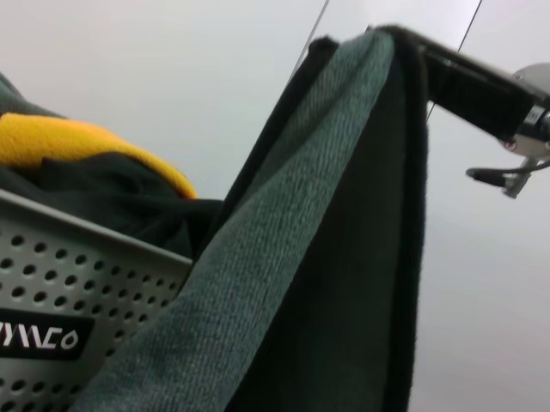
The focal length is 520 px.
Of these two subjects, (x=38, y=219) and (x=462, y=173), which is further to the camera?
(x=462, y=173)

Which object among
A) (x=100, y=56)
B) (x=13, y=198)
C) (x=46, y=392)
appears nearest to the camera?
(x=13, y=198)

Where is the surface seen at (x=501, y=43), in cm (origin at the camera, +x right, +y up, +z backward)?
(38.7, 27.6, -88.2)

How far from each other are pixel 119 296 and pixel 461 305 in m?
0.673

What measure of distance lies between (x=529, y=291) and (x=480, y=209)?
0.141 meters

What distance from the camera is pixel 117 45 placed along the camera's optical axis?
1.817 feet

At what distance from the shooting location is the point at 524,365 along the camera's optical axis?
767mm

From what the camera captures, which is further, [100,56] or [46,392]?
[100,56]

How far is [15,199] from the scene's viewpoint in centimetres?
20.0

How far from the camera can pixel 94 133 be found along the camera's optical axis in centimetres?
41.3

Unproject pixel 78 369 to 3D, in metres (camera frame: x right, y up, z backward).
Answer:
(-0.093, -0.079, -0.259)

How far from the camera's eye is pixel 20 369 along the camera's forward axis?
236 mm

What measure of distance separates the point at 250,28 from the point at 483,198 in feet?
1.517

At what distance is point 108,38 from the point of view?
0.549m

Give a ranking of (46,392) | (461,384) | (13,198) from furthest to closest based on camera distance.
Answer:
(461,384)
(46,392)
(13,198)

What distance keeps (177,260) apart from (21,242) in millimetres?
83

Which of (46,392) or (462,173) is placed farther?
(462,173)

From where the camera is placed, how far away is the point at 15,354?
23.2cm

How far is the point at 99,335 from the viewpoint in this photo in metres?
0.261

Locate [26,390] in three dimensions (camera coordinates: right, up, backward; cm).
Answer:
(-11.1, -8.4, -24.2)

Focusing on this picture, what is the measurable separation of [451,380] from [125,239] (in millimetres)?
694

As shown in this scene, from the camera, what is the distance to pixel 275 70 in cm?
67.5

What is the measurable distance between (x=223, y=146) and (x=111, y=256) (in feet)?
1.349
